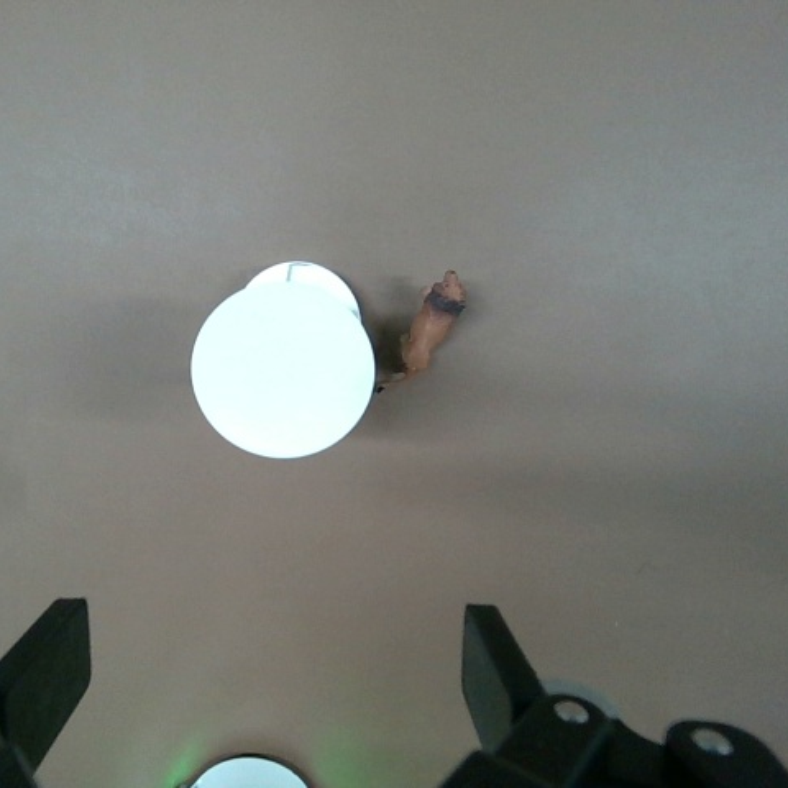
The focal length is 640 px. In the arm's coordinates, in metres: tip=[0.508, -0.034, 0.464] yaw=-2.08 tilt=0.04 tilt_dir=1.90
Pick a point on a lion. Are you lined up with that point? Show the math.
Lion: at (429, 334)
Where the gripper would land: (311, 455)
Error right in the image: about 0.098 m
Error up in the image: about 0.072 m
Image right, in the arm's axes = (cos(yaw), sin(yaw)) = (cos(-2.08), sin(-2.08)) = (-0.487, -0.873)
Image up, in the arm's axes = (-sin(yaw), cos(yaw)) = (0.873, -0.487)
Move = error right * image right + error up * image up = 0.098 * (-0.487, -0.873) + 0.072 * (0.873, -0.487) = (0.015, -0.121) m
Goal = tip + move = (0.508, -0.034) + (0.015, -0.121) = (0.523, -0.155) m
Distance to move = sqrt(0.015^2 + (-0.121)^2) = 0.122 m
Lined up (within 0.02 m)? 0.122 >= 0.02, so no
